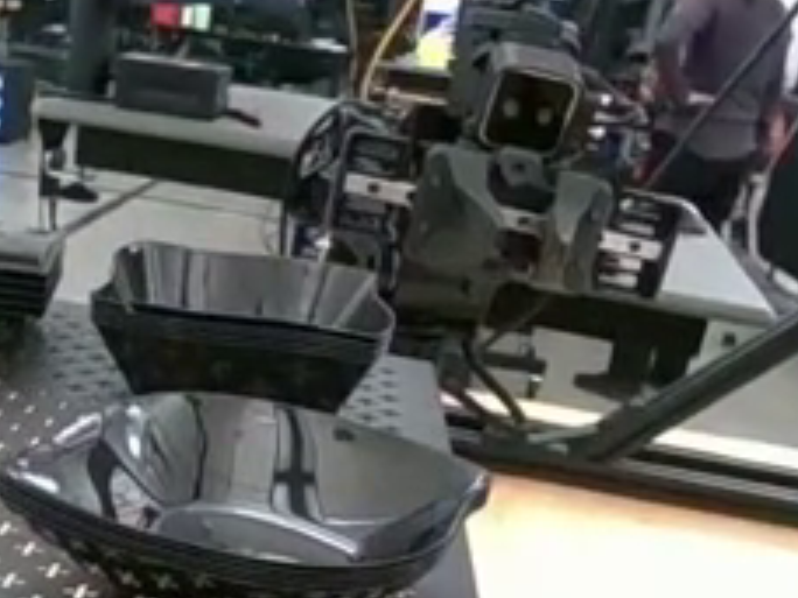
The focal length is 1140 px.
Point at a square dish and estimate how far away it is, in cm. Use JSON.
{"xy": [236, 316], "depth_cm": 33.9}
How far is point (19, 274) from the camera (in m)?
0.38
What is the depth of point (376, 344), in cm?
34.5
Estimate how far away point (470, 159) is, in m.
0.58
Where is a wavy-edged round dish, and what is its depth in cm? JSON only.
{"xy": [246, 494], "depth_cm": 26.9}
